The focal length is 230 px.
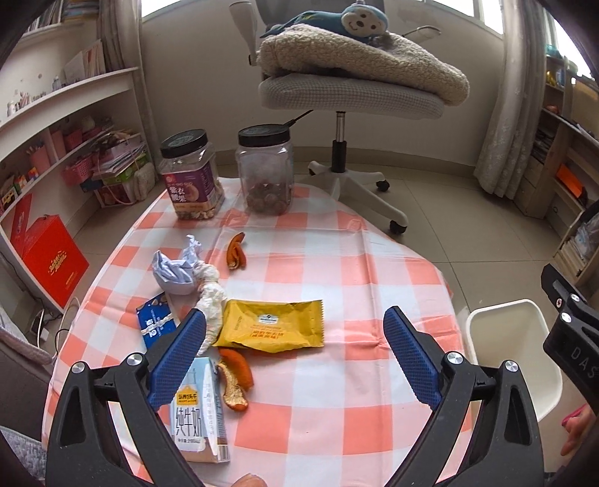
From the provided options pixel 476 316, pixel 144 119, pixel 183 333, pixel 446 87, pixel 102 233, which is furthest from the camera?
pixel 144 119

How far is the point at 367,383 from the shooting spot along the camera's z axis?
21.7 centimetres

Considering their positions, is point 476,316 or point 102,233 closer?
point 476,316

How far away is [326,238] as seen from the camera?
38.5 centimetres

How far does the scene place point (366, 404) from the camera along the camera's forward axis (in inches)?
7.83

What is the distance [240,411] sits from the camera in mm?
197

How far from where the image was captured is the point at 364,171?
1.160 meters

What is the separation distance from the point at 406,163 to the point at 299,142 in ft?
2.095

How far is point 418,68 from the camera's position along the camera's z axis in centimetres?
33.8

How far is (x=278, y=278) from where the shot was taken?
33.3cm

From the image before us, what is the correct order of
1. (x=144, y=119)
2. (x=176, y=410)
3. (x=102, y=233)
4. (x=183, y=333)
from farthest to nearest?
(x=144, y=119), (x=102, y=233), (x=176, y=410), (x=183, y=333)

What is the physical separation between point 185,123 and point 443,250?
1.421 metres

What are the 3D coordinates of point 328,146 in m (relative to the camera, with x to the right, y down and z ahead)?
(0.186, -0.570, 1.198)

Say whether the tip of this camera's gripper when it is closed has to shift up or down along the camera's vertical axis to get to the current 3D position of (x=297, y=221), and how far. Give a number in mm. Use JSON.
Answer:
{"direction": "up", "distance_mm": 82}

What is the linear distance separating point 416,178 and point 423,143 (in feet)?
0.798

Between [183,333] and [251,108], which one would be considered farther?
[251,108]

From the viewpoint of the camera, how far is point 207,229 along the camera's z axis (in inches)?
16.42

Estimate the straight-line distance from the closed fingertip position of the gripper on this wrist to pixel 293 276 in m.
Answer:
0.203

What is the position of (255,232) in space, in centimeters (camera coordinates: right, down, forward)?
(-6.9, -2.7, 40.2)

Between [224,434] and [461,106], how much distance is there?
1.612 m

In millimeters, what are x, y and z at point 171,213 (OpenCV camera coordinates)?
(-278, -78, 465)

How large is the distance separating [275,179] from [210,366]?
1.022ft

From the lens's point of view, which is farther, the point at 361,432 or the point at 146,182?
the point at 146,182

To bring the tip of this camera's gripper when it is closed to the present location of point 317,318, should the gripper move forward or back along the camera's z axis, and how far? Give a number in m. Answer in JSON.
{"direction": "forward", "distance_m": 0.135}

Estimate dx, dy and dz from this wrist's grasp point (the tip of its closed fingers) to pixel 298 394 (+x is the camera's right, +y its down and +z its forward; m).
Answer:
(0.004, 0.123, 0.083)

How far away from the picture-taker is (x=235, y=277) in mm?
335

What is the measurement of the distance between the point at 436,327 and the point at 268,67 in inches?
22.62
